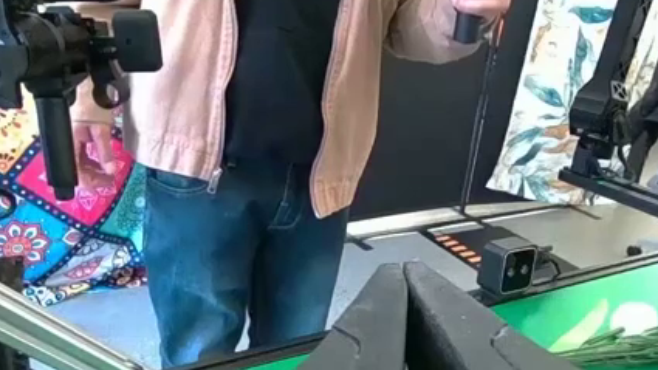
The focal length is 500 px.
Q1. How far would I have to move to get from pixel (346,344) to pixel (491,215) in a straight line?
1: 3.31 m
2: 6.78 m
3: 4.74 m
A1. 1

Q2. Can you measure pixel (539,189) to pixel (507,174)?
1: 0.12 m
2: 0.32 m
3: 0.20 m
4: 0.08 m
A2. 2

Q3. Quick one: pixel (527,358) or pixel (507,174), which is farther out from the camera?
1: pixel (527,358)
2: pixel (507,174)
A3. 2

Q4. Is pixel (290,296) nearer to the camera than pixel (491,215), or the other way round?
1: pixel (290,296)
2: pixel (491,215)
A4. 1

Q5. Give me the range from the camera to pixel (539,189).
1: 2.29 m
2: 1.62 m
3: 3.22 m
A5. 3

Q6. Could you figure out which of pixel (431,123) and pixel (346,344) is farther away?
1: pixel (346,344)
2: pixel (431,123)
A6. 2

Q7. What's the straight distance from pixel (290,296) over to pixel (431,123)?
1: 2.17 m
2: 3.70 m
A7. 1

